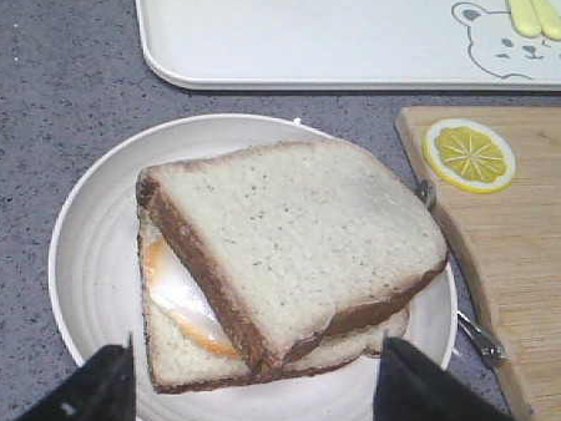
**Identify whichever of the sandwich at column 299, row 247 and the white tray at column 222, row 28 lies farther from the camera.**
The white tray

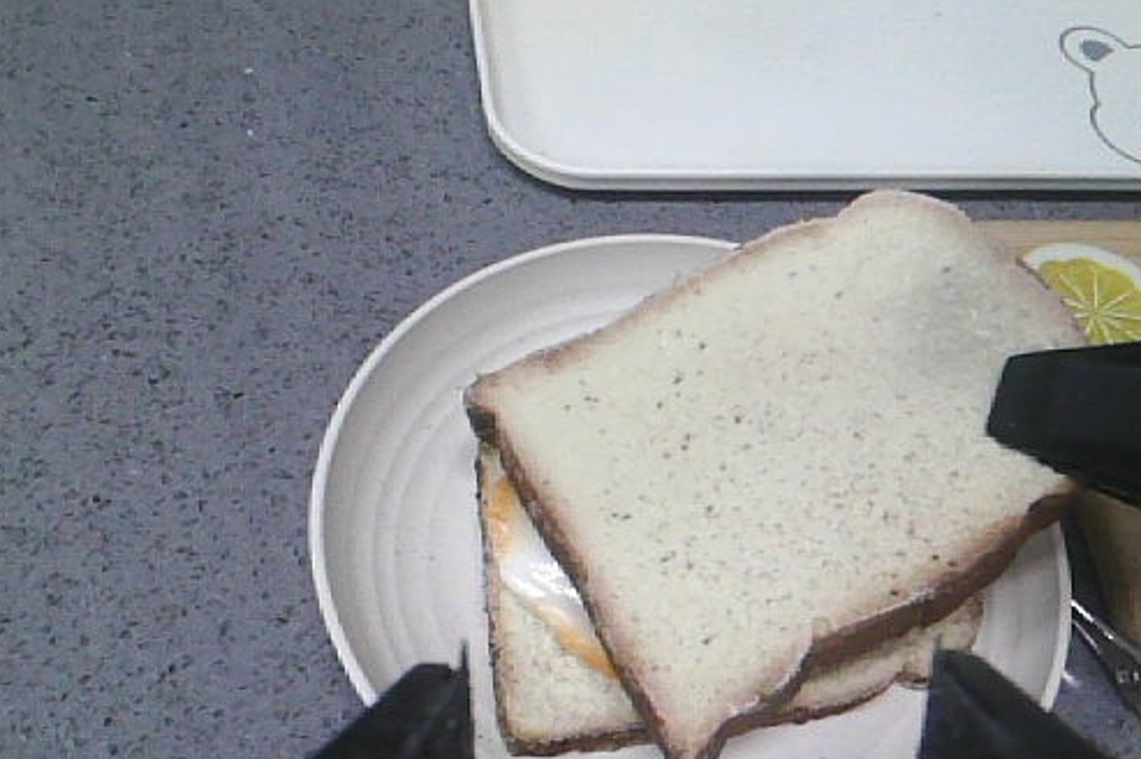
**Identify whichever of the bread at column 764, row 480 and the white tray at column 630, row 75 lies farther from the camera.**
The white tray

